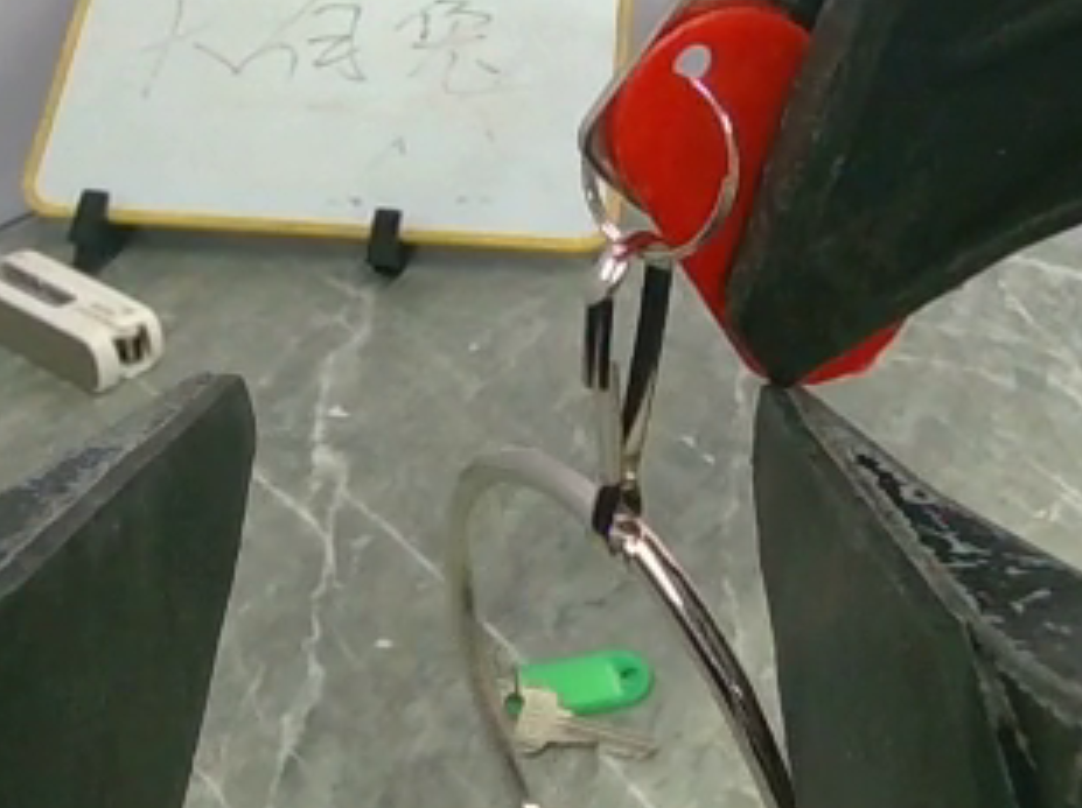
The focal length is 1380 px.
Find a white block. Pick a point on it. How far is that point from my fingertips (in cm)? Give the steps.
Where the fingertips would meet: at (565, 427), depth ≈ 14.9 cm
White block: at (57, 316), depth ≈ 59.4 cm
Forward = object depth - fingertip depth = 59.4 - 14.9 = 44.5 cm
Right of the fingertips ≈ -21.6 cm
Down from the fingertips ≈ 0.8 cm
Distance = √(forward² + right² + down²) = √(44.5² + (-21.6)² + 0.8²) = 49.5 cm
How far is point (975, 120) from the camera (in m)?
0.13
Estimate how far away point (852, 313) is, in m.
0.14
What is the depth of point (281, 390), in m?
0.60
